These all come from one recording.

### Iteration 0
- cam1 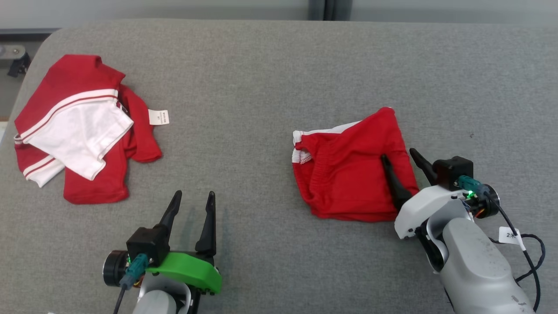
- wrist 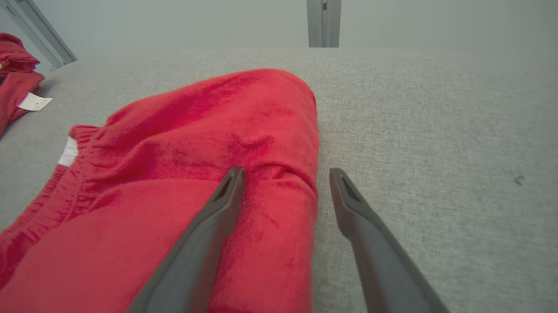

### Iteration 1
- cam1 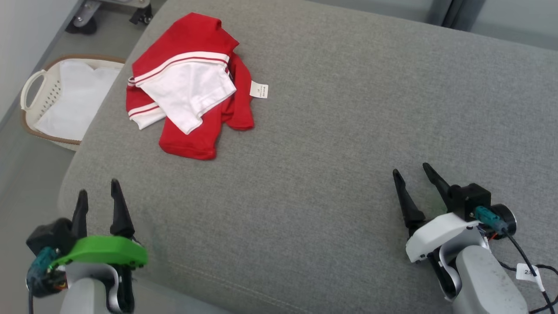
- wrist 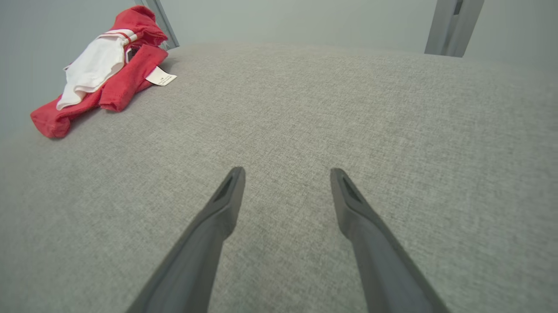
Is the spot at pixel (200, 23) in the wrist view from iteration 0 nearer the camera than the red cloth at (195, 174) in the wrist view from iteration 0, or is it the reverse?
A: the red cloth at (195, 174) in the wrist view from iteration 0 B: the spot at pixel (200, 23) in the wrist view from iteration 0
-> A

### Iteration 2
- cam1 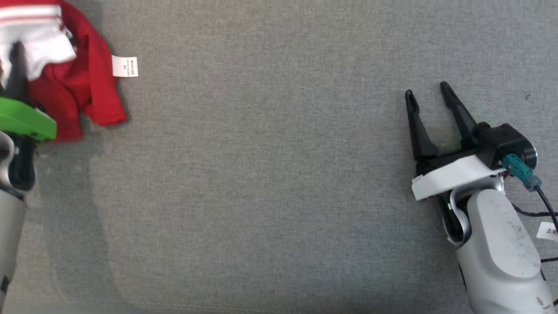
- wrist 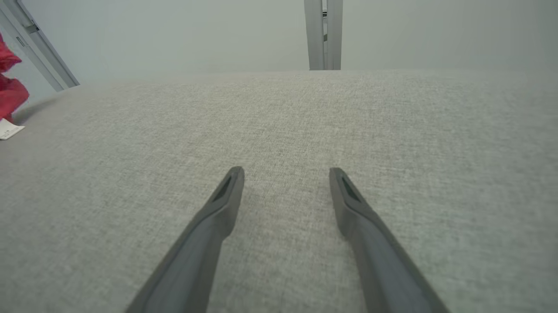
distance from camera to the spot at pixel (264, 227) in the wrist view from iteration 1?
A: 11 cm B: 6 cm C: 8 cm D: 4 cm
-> A
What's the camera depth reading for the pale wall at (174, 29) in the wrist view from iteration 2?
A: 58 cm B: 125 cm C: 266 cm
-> A
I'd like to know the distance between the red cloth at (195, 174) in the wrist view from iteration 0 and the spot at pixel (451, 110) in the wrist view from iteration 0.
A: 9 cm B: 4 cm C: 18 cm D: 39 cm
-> C
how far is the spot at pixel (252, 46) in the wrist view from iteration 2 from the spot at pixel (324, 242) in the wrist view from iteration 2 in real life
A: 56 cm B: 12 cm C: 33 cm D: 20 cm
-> A
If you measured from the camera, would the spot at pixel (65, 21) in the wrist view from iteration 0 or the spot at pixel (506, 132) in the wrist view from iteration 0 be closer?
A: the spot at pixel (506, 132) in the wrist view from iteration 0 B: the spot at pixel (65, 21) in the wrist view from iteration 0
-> A
